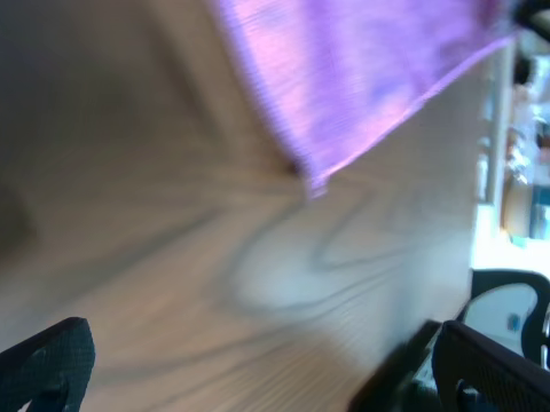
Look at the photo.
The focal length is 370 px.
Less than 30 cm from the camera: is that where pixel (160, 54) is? Yes.
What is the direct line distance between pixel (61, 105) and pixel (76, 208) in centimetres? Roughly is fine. About 4 cm.
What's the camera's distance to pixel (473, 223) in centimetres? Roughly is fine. About 90 cm.
